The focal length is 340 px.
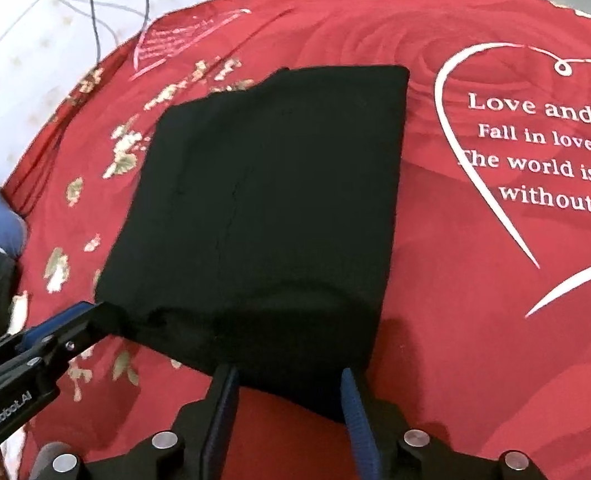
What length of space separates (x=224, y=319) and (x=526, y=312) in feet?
0.46

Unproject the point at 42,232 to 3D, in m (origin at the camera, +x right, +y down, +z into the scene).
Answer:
(-0.347, -0.024, 0.379)

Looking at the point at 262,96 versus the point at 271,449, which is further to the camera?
the point at 262,96

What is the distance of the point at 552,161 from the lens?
0.15 metres

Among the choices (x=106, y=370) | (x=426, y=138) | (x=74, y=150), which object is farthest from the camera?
(x=74, y=150)

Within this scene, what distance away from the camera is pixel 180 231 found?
192 millimetres

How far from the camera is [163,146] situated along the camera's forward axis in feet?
0.80

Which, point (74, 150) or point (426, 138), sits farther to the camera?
point (74, 150)

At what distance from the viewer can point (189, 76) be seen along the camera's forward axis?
1.209ft

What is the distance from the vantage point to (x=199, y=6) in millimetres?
544

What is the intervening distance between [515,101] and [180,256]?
226mm

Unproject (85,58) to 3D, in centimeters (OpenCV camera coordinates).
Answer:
(-37.9, -35.6, 48.3)

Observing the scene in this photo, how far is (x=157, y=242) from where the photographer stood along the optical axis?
0.20m

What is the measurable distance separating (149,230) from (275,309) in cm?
11.2

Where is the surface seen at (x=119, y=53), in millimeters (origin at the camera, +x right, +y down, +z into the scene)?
(-316, -360, 505)

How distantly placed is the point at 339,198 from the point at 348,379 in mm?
88

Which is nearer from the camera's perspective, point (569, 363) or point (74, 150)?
point (569, 363)

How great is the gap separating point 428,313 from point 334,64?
0.706 feet

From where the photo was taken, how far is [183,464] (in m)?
0.06

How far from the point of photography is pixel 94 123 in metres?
0.44

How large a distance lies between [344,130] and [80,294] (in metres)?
0.26

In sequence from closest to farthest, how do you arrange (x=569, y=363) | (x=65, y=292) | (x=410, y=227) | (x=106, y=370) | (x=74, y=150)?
(x=569, y=363)
(x=410, y=227)
(x=106, y=370)
(x=65, y=292)
(x=74, y=150)

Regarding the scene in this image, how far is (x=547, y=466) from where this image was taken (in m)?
0.09
